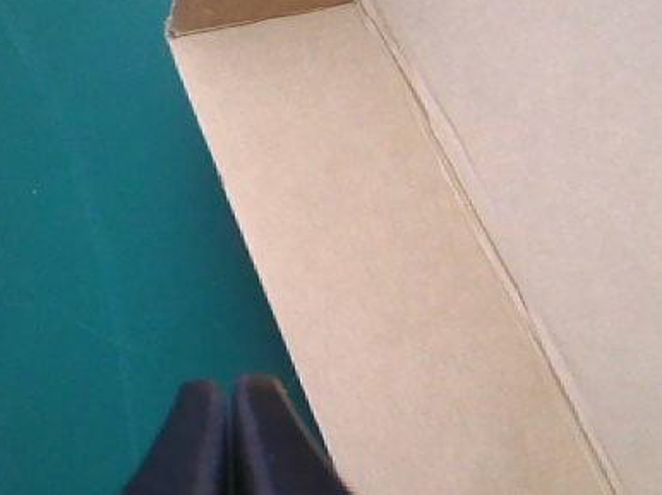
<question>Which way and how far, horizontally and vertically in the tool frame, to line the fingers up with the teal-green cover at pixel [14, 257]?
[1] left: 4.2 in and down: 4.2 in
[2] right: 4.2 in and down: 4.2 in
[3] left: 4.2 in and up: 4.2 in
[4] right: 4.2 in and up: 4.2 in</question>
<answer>[1]</answer>
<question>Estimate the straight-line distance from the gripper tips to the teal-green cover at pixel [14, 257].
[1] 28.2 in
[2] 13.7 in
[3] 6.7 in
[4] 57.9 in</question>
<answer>[2]</answer>
